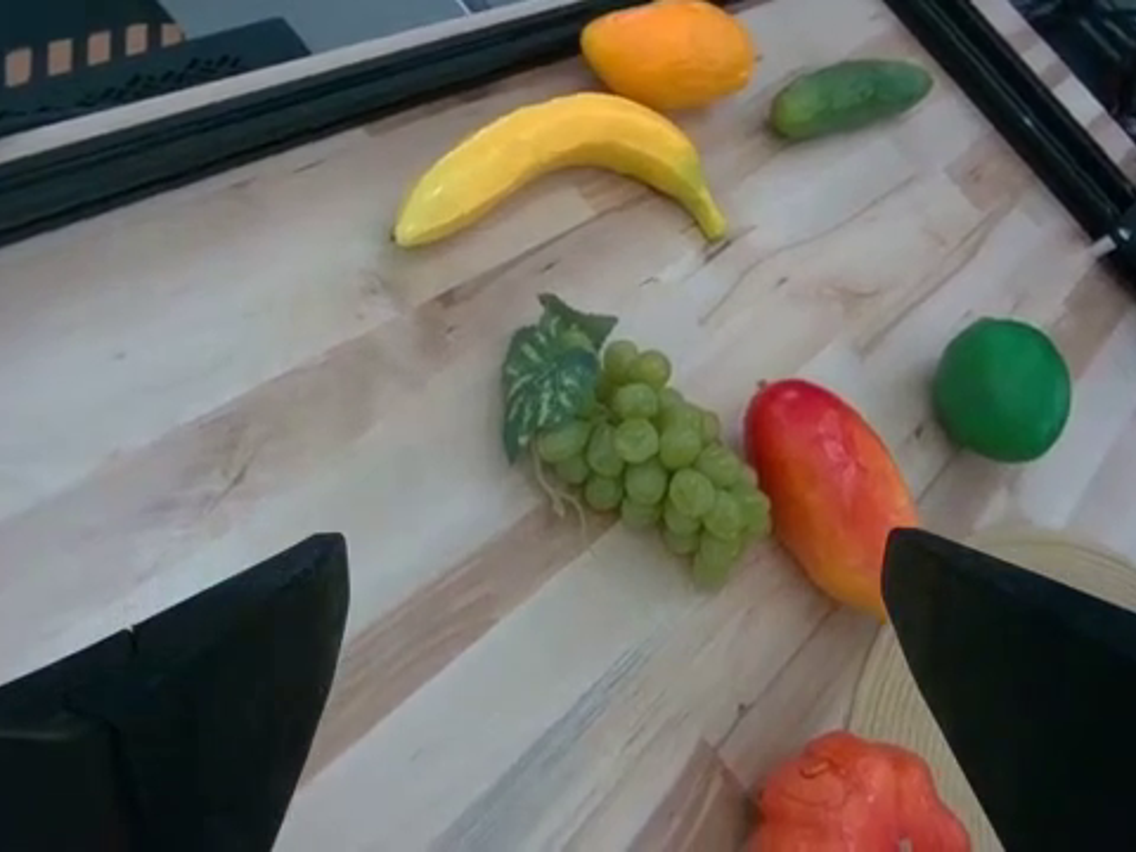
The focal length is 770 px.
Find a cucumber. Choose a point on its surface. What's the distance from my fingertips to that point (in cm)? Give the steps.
Where the fingertips would meet: at (617, 569), depth ≈ 11.0 cm
Cucumber: at (857, 93), depth ≈ 50.6 cm
Ahead = object depth - fingertip depth = 50.6 - 11.0 = 39.6 cm
Right of the fingertips ≈ 19.7 cm
Down from the fingertips ≈ -24.6 cm
Straight-line distance = sqrt(ahead^2 + right^2 + down^2) = sqrt(39.6^2 + 19.7^2 + (-24.6)^2) = 50.6 cm
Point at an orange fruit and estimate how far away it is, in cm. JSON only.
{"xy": [668, 48], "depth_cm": 42.6}
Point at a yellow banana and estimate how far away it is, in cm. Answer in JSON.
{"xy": [590, 128], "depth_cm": 39.2}
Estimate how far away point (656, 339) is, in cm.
39.5
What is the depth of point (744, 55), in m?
0.456
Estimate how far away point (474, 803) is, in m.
0.276
